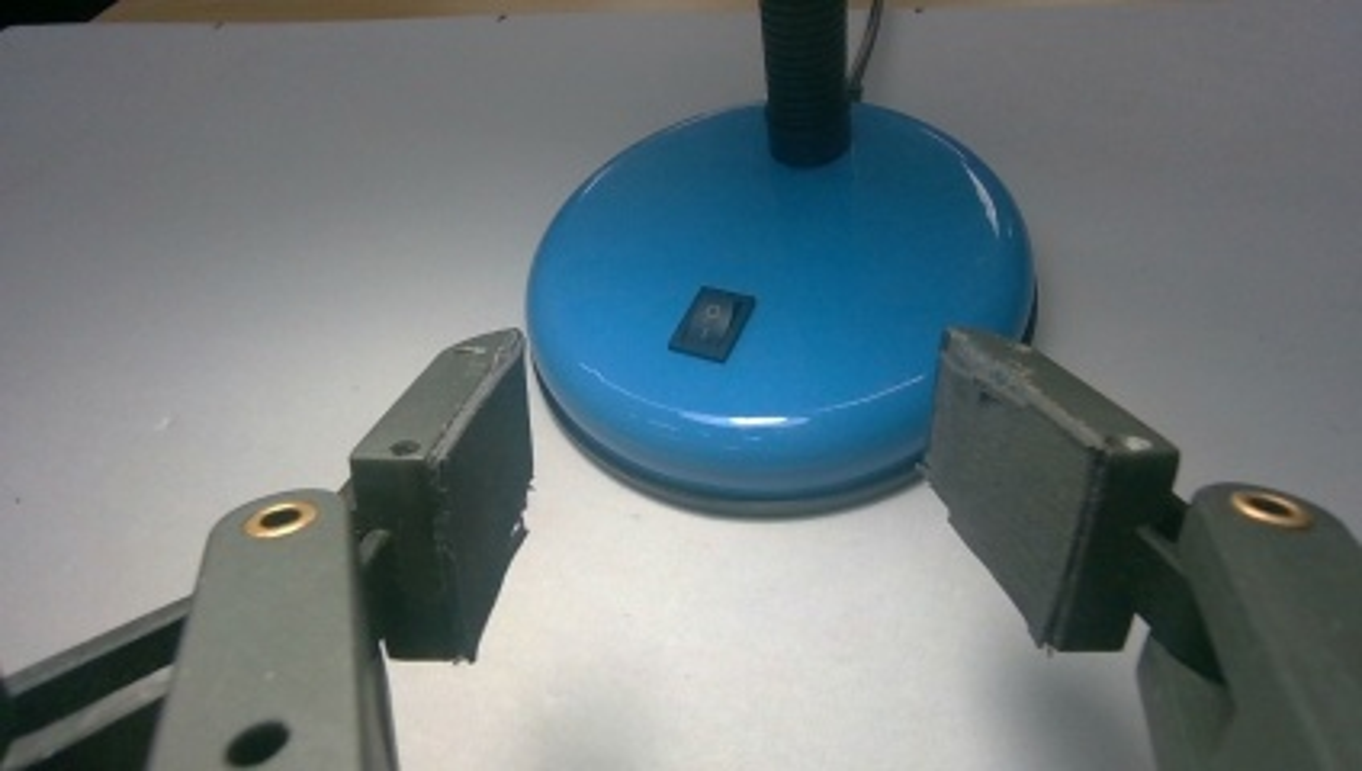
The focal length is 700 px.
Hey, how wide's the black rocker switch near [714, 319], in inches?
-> 0.6 inches
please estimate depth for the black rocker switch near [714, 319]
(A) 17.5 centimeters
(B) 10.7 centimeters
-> (A) 17.5 centimeters
